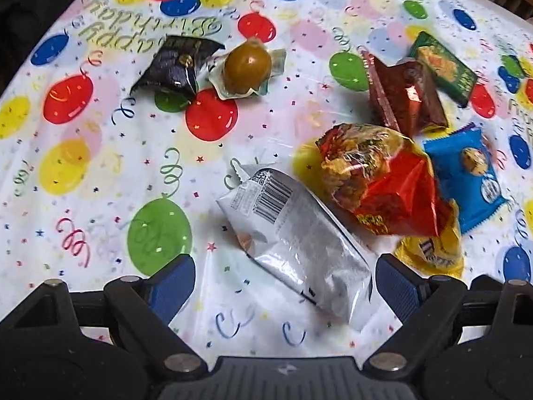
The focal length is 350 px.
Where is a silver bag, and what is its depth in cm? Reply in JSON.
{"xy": [294, 234], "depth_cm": 22.1}
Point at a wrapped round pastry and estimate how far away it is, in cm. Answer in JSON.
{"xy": [248, 65], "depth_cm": 26.7}
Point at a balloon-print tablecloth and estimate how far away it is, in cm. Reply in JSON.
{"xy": [70, 192], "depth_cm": 21.5}
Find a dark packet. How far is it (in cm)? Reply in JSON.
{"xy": [177, 65], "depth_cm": 25.1}
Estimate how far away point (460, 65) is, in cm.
34.2
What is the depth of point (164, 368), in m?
0.058
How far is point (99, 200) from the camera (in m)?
0.218
